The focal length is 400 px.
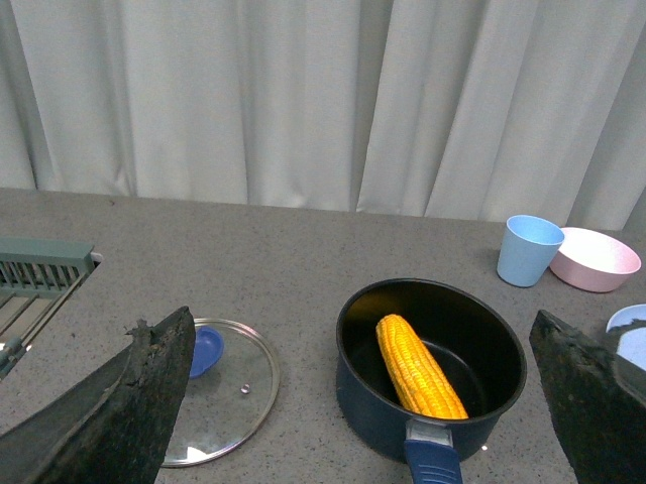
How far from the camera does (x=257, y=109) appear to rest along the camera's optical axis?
0.645 m

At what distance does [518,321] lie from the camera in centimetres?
52.1

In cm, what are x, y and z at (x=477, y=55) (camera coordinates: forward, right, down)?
(56.2, 21.8, -27.1)

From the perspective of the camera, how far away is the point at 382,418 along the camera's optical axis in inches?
12.79

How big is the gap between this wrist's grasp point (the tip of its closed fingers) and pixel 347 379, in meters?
0.266

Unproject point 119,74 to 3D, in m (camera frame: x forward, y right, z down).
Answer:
(0.624, -0.317, -0.273)

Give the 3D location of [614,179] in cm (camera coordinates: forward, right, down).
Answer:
(69.9, 51.1, -12.1)

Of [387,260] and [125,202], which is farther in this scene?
[125,202]

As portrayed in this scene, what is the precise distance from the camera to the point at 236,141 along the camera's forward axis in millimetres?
667

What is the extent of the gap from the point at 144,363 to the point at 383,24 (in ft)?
2.024

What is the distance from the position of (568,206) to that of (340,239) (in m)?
0.429

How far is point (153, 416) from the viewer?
79 mm

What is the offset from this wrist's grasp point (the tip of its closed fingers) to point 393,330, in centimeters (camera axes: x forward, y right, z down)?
(30.5, 6.1, 6.4)

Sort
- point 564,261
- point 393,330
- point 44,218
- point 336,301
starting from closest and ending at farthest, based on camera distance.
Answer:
point 393,330, point 336,301, point 564,261, point 44,218

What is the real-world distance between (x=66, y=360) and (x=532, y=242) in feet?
1.878

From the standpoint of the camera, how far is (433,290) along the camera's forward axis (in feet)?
1.409

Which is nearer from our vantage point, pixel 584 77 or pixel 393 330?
pixel 393 330

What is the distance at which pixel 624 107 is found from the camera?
25.10 inches

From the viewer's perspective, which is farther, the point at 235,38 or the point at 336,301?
the point at 235,38

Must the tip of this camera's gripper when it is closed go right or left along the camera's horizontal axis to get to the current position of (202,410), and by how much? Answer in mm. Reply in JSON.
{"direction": "left", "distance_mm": 124}

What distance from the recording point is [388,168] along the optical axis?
2.225ft

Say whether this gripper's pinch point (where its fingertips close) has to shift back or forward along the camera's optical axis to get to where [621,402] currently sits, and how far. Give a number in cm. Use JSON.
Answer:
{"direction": "back", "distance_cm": 3.0}

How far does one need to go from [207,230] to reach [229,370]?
0.960 ft

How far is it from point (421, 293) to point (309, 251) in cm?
22.8

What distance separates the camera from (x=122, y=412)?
0.068 m

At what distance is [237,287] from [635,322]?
512 millimetres

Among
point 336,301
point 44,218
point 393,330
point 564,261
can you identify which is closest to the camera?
point 393,330
